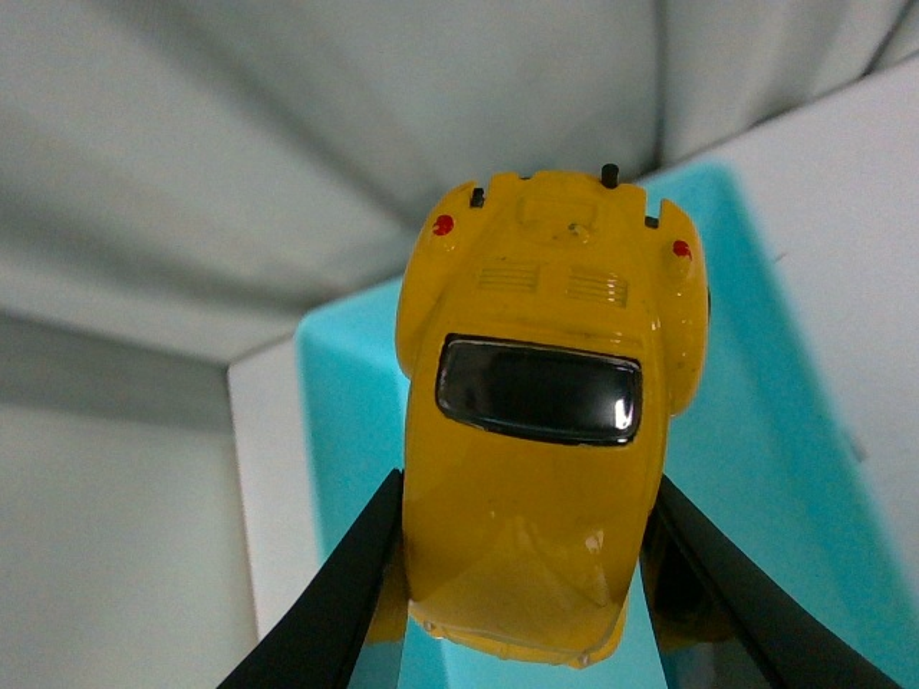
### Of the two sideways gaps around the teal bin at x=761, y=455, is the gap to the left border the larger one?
Yes.

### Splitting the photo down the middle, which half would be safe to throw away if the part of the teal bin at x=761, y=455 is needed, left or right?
Left.

